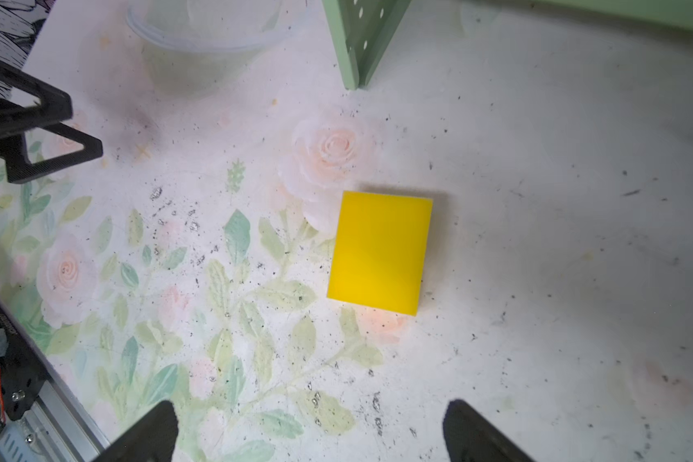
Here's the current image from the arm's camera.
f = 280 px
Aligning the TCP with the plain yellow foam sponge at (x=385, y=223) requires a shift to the right.
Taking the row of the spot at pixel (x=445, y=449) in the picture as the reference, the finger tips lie above it.
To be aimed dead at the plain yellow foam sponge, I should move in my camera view up.
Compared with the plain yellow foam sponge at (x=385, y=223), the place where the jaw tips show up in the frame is lower.
